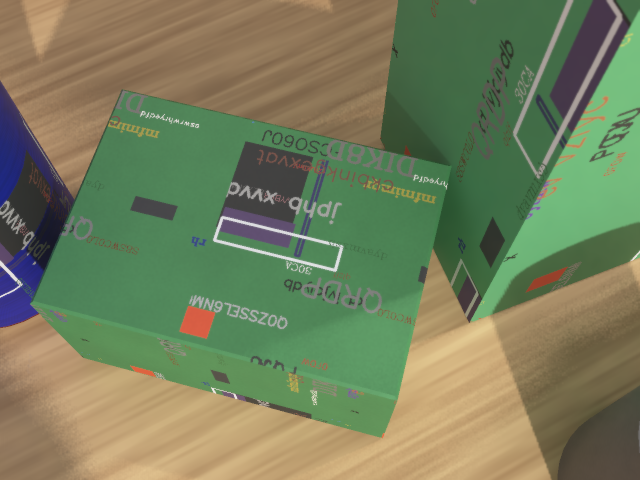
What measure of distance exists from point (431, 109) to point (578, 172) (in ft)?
0.187

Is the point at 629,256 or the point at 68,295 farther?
the point at 629,256

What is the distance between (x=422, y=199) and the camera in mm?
208

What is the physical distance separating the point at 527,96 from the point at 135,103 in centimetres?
10.9

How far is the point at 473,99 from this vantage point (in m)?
0.184

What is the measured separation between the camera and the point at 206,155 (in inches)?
8.41

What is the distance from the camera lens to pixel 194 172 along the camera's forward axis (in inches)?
8.33

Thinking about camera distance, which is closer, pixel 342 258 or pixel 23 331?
pixel 342 258

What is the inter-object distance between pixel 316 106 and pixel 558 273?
9.8 centimetres

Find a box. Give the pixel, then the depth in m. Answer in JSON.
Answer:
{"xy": [247, 260], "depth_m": 0.202}

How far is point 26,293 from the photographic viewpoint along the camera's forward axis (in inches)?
9.10

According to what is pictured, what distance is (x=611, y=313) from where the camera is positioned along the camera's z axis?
249 mm

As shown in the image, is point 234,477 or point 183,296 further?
point 234,477

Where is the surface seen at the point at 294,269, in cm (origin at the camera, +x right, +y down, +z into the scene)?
(-0.6, 0.7, 20.1)

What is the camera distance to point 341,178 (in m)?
0.211

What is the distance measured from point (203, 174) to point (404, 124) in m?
0.064

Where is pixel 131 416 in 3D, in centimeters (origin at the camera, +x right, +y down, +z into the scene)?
(-5.4, 5.1, 23.7)

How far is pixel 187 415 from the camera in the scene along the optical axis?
0.778 ft
